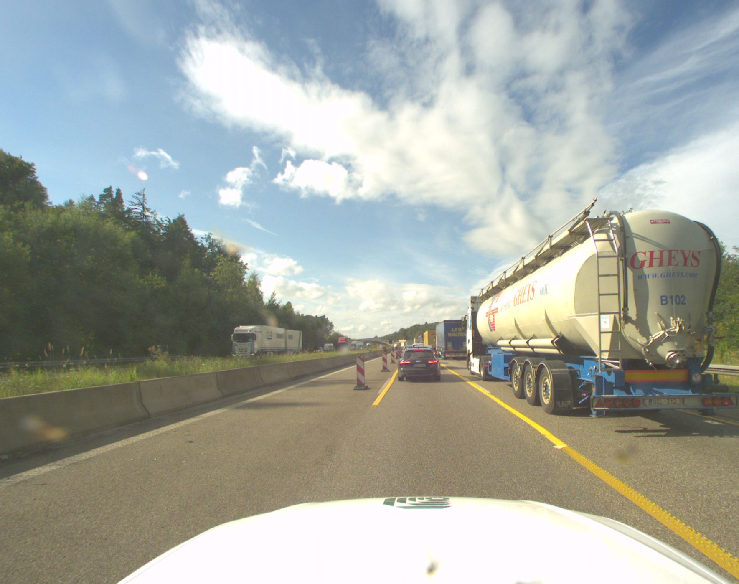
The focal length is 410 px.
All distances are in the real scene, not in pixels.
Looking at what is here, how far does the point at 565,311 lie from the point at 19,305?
36.1 metres

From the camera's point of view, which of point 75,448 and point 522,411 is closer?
point 75,448

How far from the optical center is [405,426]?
290 inches

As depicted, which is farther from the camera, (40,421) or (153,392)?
(153,392)

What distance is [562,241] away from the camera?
8.14 metres

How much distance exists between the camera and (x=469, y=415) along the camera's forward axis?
825 centimetres

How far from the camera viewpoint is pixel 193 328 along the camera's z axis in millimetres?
53382

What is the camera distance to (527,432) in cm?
638

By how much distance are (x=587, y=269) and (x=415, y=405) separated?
17.5ft

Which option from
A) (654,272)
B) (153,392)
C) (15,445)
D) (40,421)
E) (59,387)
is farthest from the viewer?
(153,392)

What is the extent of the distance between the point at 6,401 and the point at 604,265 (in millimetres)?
9530

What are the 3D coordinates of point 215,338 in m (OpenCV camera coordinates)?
(-21.34, 6.79, 59.95)

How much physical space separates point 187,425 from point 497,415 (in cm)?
637

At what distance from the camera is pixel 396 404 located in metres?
10.2

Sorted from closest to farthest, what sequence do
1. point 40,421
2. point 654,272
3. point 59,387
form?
point 654,272 → point 40,421 → point 59,387

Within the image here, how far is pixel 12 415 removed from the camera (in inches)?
263

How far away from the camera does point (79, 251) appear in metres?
35.9

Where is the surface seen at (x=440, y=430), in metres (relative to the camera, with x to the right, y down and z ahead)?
(1.31, 2.44, 6.86)

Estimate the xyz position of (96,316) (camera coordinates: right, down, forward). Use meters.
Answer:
(-22.50, 2.23, 36.66)

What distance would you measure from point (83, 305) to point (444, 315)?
101ft

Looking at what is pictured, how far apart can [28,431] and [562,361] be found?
950 centimetres

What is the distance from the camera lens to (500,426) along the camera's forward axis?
708 cm

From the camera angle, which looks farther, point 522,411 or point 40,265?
point 40,265
